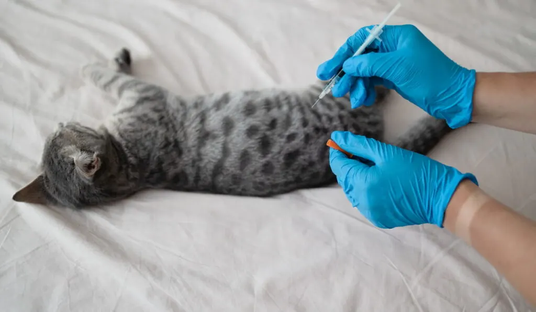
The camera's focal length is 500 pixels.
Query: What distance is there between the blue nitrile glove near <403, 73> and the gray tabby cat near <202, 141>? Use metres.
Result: 0.253 m
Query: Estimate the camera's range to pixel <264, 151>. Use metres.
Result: 0.596 m
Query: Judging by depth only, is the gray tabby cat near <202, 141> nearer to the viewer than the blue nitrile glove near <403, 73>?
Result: no
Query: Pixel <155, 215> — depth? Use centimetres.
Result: 57.6 cm
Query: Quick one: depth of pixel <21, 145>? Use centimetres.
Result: 62.3 cm
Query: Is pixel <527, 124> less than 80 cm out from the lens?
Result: yes
